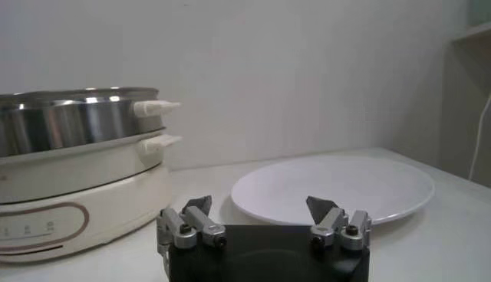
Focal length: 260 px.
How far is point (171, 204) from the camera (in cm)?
46.3
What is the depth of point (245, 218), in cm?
37.4
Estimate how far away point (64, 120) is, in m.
0.319
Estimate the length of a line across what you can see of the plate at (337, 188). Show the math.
True size ≈ 29.1 cm
Edge pixels: (232, 187), (434, 187)
Apparent size = 434 - 232 = 202 px
